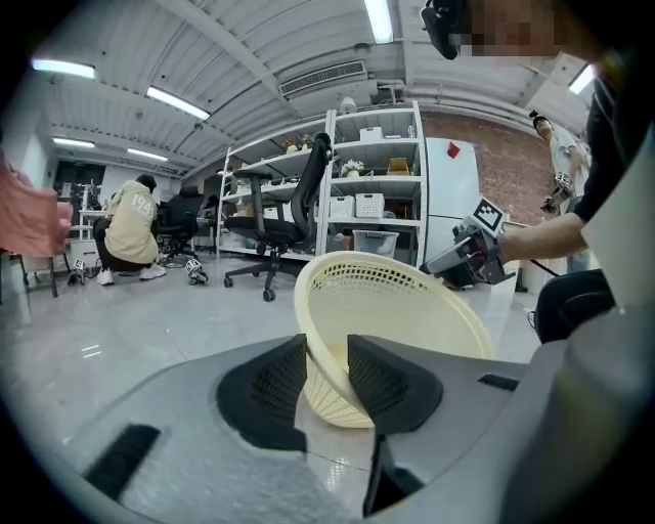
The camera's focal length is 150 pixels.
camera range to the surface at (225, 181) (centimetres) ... 240.8
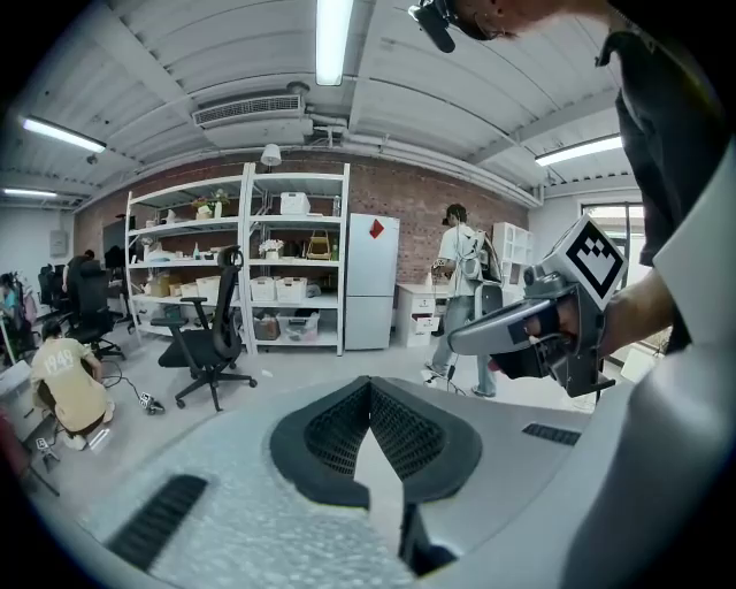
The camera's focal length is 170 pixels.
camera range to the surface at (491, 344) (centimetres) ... 13.6
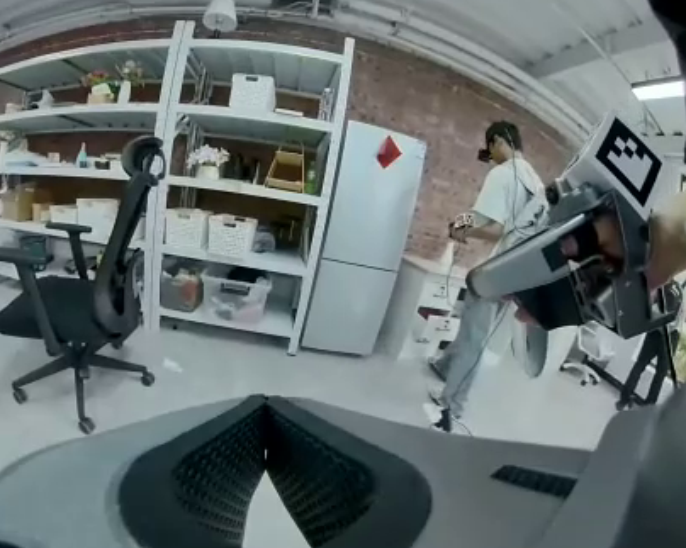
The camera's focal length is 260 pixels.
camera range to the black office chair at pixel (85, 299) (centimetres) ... 69.7
